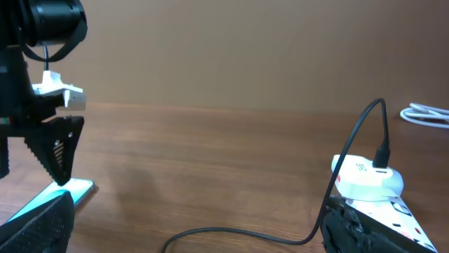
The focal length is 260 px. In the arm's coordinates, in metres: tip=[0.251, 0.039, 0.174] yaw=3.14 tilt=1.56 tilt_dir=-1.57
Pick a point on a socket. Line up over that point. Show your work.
Socket: at (366, 180)
Spot straight below the gripper: below the picture
Offset right in the picture ~ 0.200 m
Offset up in the picture ~ 0.176 m
Picture right, in the arm's axes = (cos(yaw), sin(yaw)) = (cos(3.14), sin(3.14)) = (-1.000, 0.002)
Picture up, in the arm's axes = (-sin(yaw), cos(yaw)) = (-0.002, -1.000)
Move = offset right * picture right + offset up * picture up = 0.200 * (-1.000, 0.002) + 0.176 * (-0.002, -1.000) = (-0.200, -0.176) m
New position = tip + move = (0.251, 0.039) + (-0.200, -0.176) = (0.051, -0.137) m
Distance to move = sqrt((-0.200)**2 + (-0.176)**2) = 0.266 m
Lined up to begin with (within 0.02 m)? 0.266 >= 0.02, so no
